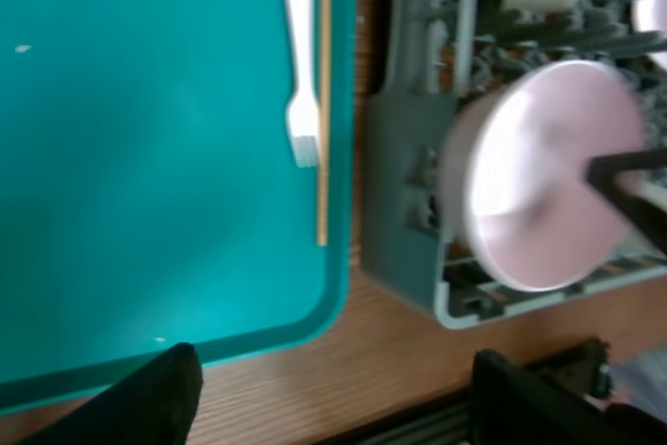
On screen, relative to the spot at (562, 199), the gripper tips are lower.
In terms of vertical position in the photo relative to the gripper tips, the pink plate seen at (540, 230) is further up.
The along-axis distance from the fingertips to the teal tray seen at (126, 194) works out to 18.2 centimeters.
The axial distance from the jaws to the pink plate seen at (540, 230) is 16.2 centimeters.
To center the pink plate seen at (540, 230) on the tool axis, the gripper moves 13.2 centimeters right and 4.9 centimeters down.
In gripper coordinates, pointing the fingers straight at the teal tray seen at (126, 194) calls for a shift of 14.2 centimeters left and 3.3 centimeters down.
